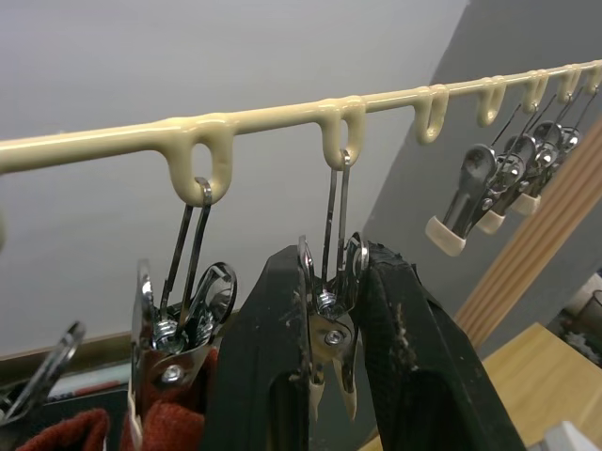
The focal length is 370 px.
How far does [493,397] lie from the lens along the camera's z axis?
2.29 inches

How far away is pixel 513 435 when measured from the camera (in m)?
0.054

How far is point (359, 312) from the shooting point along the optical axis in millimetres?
89

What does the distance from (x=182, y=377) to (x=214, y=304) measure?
0.019 m

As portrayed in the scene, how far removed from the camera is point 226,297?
10.0 cm

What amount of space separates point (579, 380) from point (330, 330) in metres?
0.502

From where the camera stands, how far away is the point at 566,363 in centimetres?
45.9

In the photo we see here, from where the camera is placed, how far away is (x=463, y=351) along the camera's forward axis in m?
0.064

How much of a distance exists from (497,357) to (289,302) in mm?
458

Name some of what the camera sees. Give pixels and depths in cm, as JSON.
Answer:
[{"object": "rust red sock", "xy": [175, 428], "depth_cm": 8.4}]

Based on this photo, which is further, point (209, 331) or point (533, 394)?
point (533, 394)

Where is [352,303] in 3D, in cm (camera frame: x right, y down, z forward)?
(1.3, 1.9, 8.8)

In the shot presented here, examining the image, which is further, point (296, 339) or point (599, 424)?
point (599, 424)

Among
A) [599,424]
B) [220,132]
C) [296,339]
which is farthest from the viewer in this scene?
[599,424]

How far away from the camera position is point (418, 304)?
72mm

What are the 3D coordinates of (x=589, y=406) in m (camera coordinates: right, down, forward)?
(0.321, 0.203, 0.405)

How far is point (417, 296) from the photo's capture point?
7.4cm

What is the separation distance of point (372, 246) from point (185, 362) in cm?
5.3
